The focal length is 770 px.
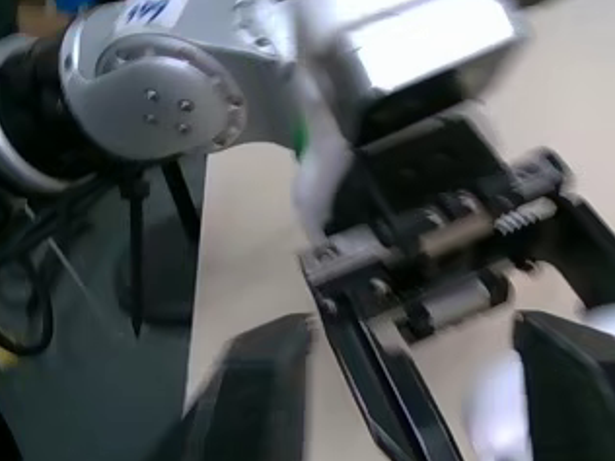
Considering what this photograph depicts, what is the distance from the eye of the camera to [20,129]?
311mm

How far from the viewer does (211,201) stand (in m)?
0.48

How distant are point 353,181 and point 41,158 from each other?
5.93 inches

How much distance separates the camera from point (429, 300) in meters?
0.22

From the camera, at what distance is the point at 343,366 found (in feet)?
0.65

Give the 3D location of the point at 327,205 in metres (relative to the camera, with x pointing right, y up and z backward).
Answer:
(0.007, 0.008, -0.240)

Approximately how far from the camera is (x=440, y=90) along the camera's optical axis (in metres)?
0.20

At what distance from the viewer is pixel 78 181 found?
1.071ft

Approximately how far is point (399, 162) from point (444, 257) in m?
0.03

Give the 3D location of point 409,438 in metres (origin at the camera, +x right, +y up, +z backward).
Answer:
(0.024, -0.049, -0.177)

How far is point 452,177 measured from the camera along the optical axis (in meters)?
0.21

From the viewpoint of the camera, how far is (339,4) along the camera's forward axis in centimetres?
18.3

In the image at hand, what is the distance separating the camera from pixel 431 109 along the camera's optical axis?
0.686 ft

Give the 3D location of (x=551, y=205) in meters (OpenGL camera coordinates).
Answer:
(0.071, 0.007, -0.218)

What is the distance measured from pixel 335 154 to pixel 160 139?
8.5cm

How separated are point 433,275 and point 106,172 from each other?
0.541 feet
